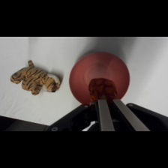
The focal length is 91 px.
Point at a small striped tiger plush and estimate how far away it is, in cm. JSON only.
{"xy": [35, 79], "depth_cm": 26.6}
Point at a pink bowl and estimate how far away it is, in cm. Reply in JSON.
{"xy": [113, 65], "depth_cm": 27.6}
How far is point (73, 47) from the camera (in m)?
0.283
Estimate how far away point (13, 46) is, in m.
0.292
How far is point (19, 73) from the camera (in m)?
0.259
